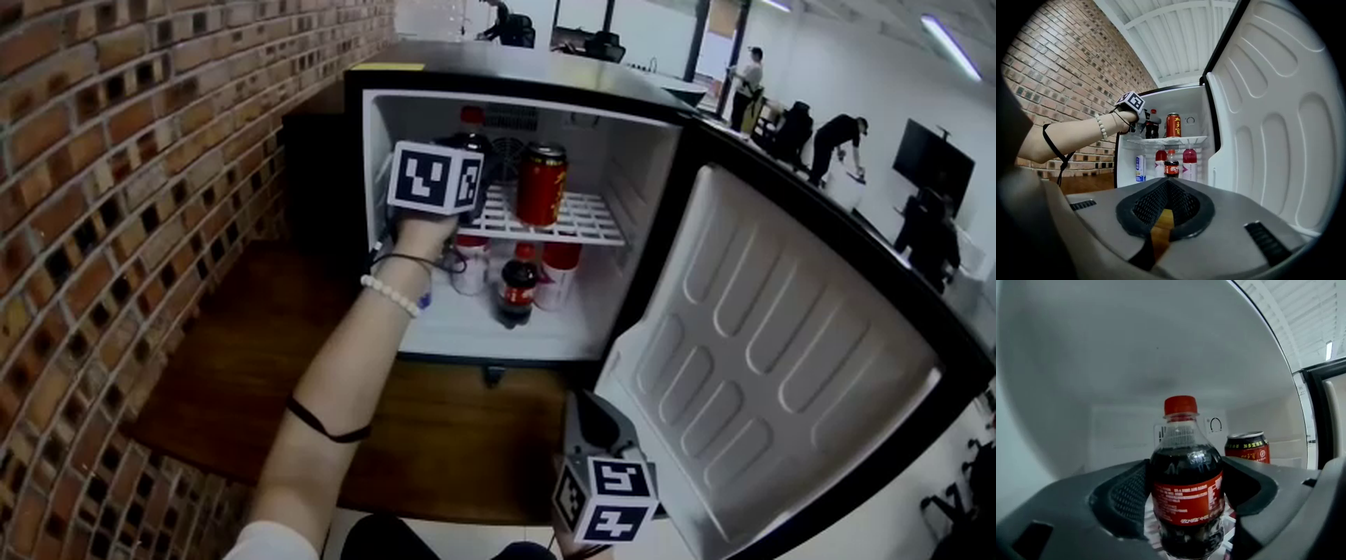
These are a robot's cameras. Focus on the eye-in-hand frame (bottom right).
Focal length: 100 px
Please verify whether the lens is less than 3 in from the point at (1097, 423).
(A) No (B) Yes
(A) No
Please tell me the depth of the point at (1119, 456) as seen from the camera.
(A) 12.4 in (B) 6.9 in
(B) 6.9 in
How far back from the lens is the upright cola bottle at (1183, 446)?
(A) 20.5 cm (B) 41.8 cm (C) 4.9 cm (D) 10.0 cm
(D) 10.0 cm
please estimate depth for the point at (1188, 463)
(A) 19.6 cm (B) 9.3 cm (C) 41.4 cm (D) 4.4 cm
(B) 9.3 cm
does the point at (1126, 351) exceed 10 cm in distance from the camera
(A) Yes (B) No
(B) No
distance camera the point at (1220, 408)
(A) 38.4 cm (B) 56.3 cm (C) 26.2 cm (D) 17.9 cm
(C) 26.2 cm
